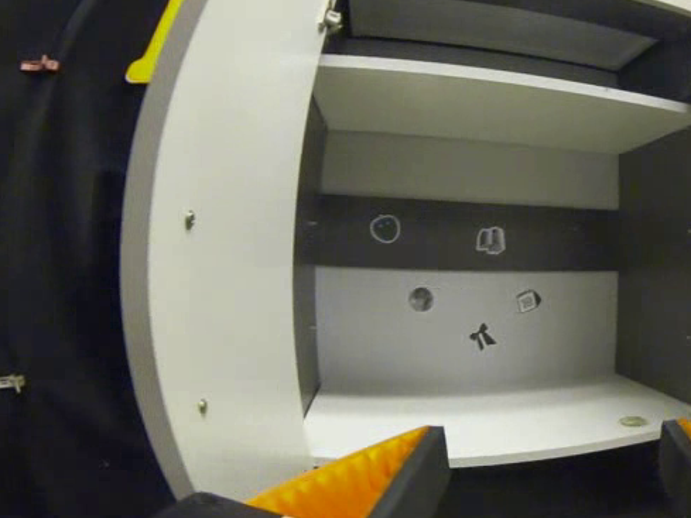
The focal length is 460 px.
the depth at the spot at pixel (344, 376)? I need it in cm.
71.2 cm.

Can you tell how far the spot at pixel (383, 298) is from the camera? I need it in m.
0.696 m.

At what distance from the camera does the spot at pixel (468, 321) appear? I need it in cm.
68.5 cm.

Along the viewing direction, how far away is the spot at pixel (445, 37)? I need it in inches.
24.6 in.

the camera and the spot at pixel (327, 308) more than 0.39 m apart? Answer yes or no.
Yes.

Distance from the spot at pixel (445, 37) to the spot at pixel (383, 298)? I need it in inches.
18.6 in.

